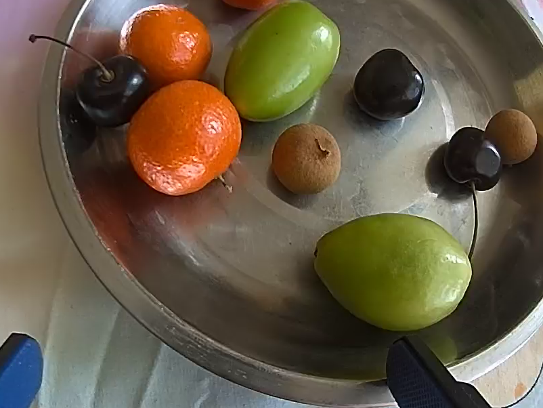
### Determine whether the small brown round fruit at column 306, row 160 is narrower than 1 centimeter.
No

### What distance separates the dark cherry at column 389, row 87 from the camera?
15.3 centimeters

